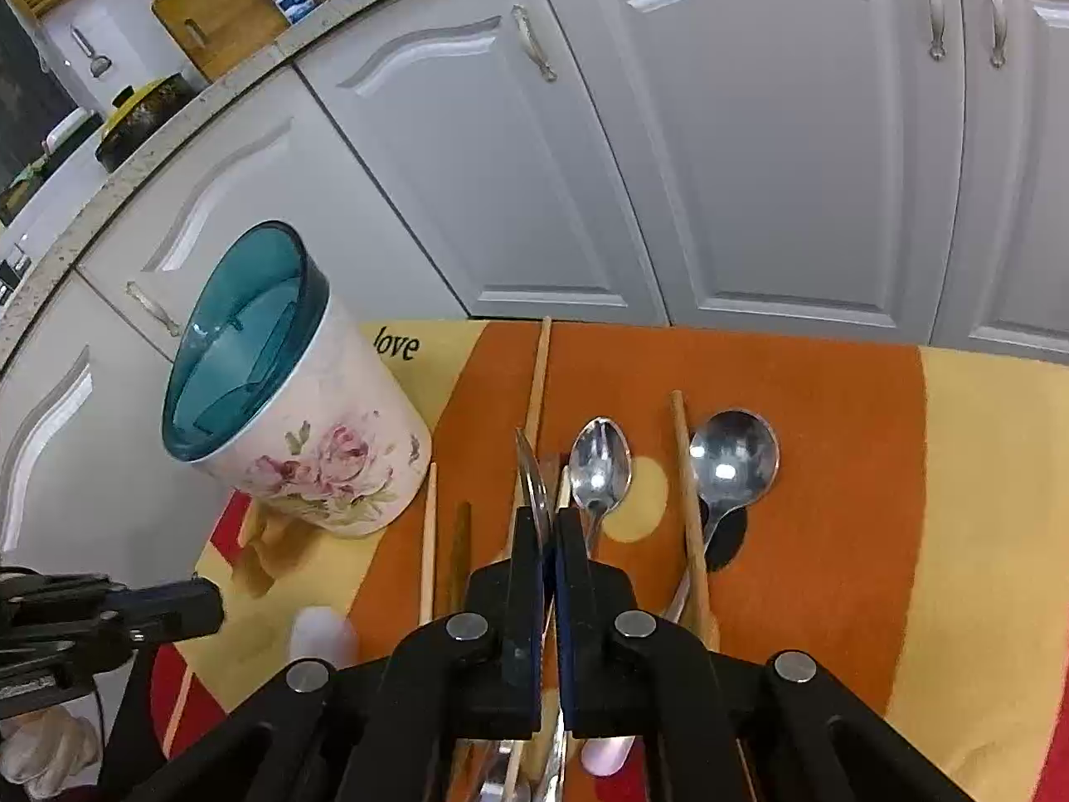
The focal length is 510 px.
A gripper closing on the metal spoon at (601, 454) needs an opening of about 2.6 cm.
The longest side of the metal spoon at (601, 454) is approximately 5.1 cm.
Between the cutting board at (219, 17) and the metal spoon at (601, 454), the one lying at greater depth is the cutting board.
